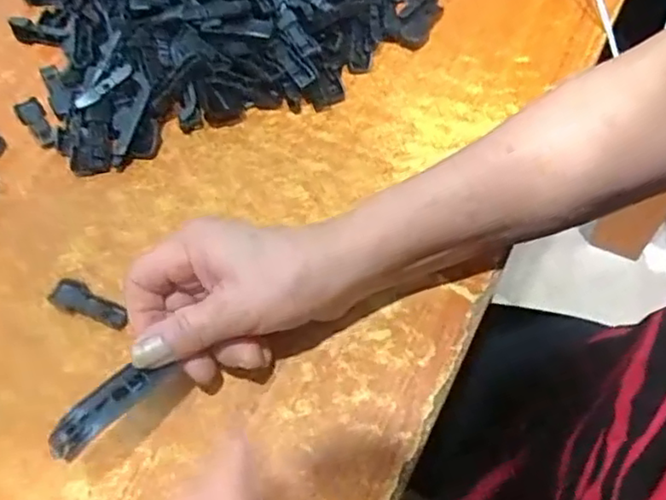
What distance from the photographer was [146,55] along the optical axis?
0.47 metres

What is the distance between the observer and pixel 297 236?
33.4 cm

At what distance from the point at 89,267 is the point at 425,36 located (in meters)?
0.30

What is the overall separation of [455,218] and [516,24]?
0.25 meters

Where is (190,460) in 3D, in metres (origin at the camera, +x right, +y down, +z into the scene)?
(-0.075, 0.111, 0.345)

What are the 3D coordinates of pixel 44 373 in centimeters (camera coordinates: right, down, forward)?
(-16.7, 7.1, 37.9)

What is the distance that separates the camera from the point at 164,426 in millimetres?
354

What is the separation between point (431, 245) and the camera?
1.108 feet

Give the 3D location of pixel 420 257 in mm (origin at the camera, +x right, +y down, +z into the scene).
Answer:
(47, 4, 341)

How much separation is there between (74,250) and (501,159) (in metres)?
0.27

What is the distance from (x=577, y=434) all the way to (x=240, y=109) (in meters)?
0.31

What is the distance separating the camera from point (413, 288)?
1.260ft

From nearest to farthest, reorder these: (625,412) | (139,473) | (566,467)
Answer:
(625,412) < (566,467) < (139,473)

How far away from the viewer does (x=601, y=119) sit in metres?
0.32

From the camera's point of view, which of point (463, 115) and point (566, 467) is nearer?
point (566, 467)

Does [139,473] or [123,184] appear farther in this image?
[123,184]

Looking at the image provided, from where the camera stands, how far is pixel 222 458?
343mm

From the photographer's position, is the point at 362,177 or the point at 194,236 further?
the point at 362,177

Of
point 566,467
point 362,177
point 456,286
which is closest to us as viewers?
point 566,467

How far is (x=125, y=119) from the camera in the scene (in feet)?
1.49

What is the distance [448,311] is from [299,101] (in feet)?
0.63

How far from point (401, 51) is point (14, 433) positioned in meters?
0.37

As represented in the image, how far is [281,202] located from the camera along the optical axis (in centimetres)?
42.6
